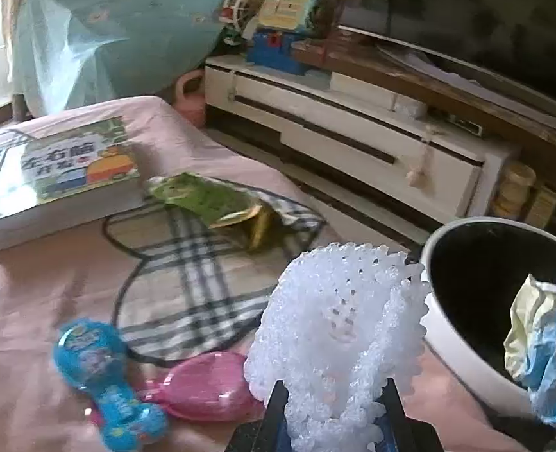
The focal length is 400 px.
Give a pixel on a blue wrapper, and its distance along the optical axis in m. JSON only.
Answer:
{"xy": [108, 375], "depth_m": 0.195}

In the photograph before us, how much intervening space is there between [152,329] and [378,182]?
105.0 cm

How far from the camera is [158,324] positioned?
0.797 ft

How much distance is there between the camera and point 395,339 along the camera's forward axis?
0.100m

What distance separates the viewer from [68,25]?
134.2 cm

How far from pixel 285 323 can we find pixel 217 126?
5.454 ft

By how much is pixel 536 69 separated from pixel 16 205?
1210mm

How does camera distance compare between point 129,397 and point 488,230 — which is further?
point 488,230

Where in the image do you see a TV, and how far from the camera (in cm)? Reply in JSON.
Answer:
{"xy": [542, 17], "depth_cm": 82.4}

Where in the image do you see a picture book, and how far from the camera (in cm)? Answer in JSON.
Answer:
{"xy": [61, 184], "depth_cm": 32.7}

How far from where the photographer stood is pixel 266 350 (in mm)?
101

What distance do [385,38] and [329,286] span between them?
1.324 meters

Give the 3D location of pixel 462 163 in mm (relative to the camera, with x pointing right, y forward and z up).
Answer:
(487, 977, 183)

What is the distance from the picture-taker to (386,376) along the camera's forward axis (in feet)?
0.314

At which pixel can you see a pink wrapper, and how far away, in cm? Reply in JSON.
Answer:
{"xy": [208, 395], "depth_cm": 19.2}

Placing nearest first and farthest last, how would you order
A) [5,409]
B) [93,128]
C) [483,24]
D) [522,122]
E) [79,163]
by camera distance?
1. [5,409]
2. [79,163]
3. [93,128]
4. [522,122]
5. [483,24]

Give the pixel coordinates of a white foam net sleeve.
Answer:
(342,331)

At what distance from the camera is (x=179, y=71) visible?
1535mm

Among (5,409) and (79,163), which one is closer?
(5,409)

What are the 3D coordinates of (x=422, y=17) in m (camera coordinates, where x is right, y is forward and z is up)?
(0.433, 1.093, 0.694)

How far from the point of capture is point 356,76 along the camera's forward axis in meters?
1.131

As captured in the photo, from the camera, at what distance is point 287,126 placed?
1.377 m

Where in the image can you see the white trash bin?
(467, 342)
